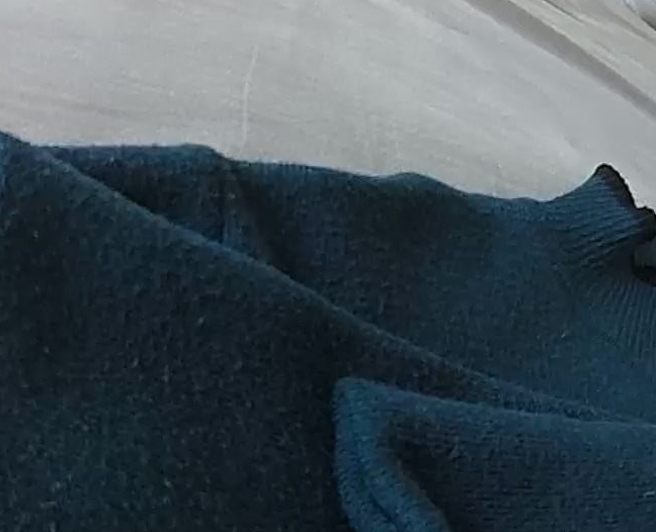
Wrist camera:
Please estimate how far the spot at [536, 512] lies from the spot at [213, 397]. (in centimetres) Round it. Tell me briefly.
=> Straight line: 7 cm.
The spot at [438, 77] vs the spot at [213, 397]: is the first one nearer the camera?
=> No
Which is closer to where the photo was taken from, the spot at [642, 110] or the spot at [521, 371]? Tell me briefly.
=> It's the spot at [521, 371].
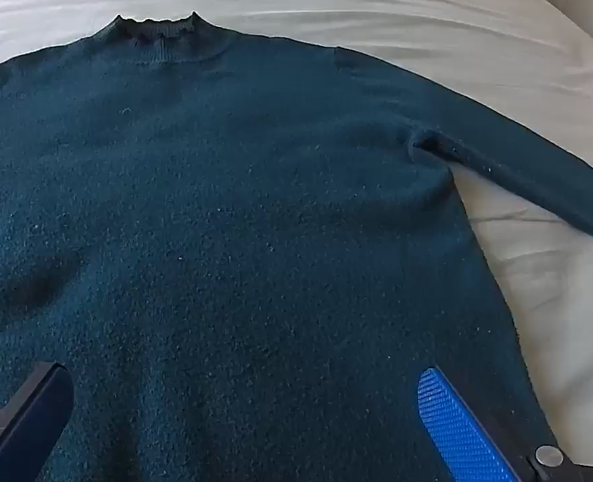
Please estimate how far the spot at [471, 102] lies from the spot at [80, 241]. (in centimetres) Round it. Tell me briefly.
=> Straight line: 44 cm.
The spot at [238, 409] vs the spot at [471, 102]: is the first one nearer the camera?
=> Yes
Which is closer to where the photo was taken from, the spot at [231, 244] or the spot at [113, 303]? Tell me briefly.
=> It's the spot at [113, 303].
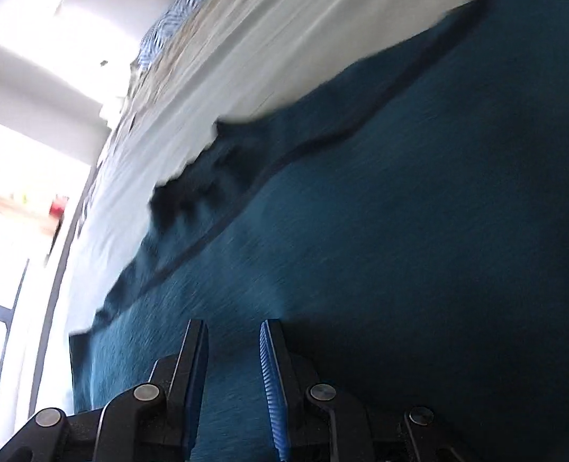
Please estimate how far the spot at [22, 204] lies from the spot at [137, 84]. (in centimetres) Round it. Tell me briefly.
=> Straight line: 167 cm.
The spot at [137, 84] vs the spot at [393, 121]: is the first one nearer the camera?
=> No
Which is closer to where the photo was taken from, the spot at [500, 172] or the spot at [403, 138]? Tell me briefly.
=> It's the spot at [500, 172].
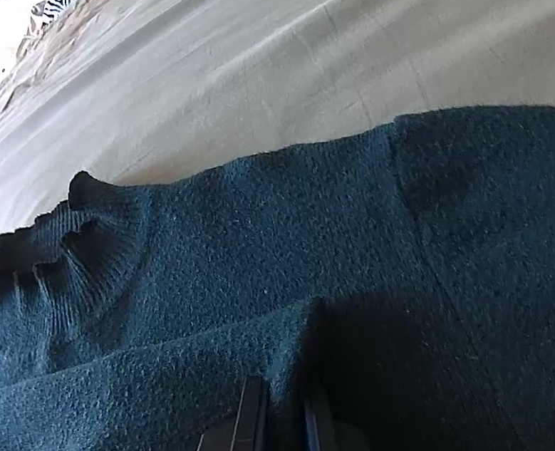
Please estimate how far the spot at [144, 170] lies from the spot at [513, 258]. (in centimetres) Round it. Tell me briefly.
=> Straight line: 21 cm.
The spot at [424, 224] vs the spot at [144, 170]: is the first one nearer the camera?
=> Yes
Which is closer to where the photo was taken from, the spot at [305, 139] or the spot at [513, 258]? Tell me briefly.
=> It's the spot at [513, 258].
